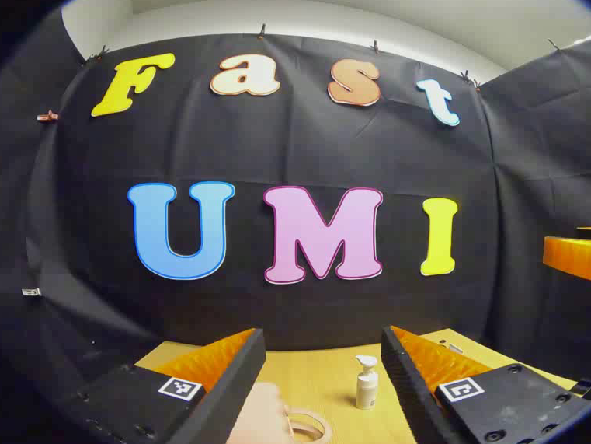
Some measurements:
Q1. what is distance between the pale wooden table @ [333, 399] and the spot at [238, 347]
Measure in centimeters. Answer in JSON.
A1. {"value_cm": 57}

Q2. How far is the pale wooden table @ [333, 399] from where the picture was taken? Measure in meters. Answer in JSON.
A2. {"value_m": 0.48}

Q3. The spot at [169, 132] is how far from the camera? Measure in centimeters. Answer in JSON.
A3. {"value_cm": 70}

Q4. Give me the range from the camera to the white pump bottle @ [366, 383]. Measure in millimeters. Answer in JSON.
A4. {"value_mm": 393}

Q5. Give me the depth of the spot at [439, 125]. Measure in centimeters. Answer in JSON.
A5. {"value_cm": 79}

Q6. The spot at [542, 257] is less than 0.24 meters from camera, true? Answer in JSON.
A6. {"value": false}

